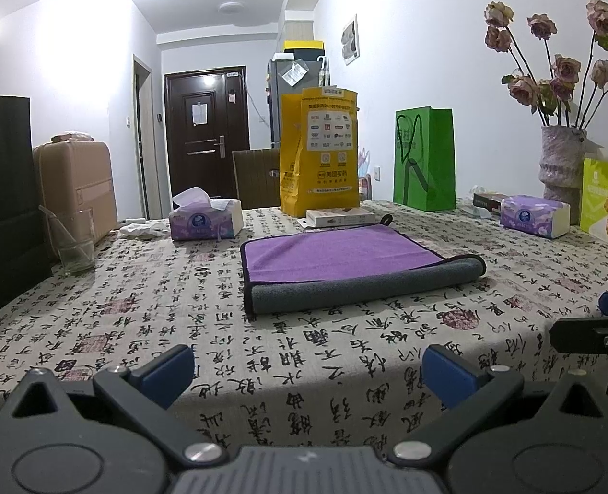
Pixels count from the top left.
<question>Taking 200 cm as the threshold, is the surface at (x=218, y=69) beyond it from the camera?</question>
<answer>Yes</answer>
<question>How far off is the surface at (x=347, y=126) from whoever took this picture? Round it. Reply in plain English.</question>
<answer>From the lens, the surface at (x=347, y=126) is about 82 cm away.</answer>
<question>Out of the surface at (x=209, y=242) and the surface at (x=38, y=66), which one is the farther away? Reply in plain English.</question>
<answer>Of the surface at (x=209, y=242) and the surface at (x=38, y=66), the one sitting further away is the surface at (x=38, y=66).</answer>
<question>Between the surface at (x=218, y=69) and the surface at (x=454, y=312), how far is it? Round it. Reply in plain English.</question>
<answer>distance from the surface at (x=454, y=312) to the surface at (x=218, y=69) is roughly 505 cm</answer>
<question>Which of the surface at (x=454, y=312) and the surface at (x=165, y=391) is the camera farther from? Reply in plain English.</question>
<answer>Between the surface at (x=454, y=312) and the surface at (x=165, y=391), the one lying at greater depth is the surface at (x=454, y=312).</answer>
